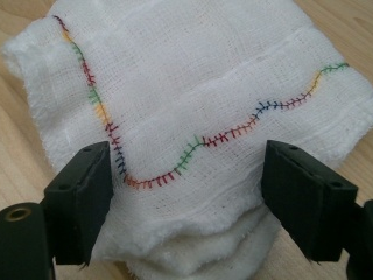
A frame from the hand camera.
depth from camera for pixel (166, 47)
Tell me briefly.

It's 10.1 cm away.

depth from camera for the folded white cloth at (194, 99)
Tell me briefly.

It's 9.7 cm away.

depth from camera for pixel (254, 59)
Tell me briefly.

It's 10.5 cm away.

depth from camera for pixel (197, 63)
Tell me briefly.

It's 10.1 cm away.

depth from camera for pixel (214, 169)
Tell me briefly.

It's 9.0 cm away.

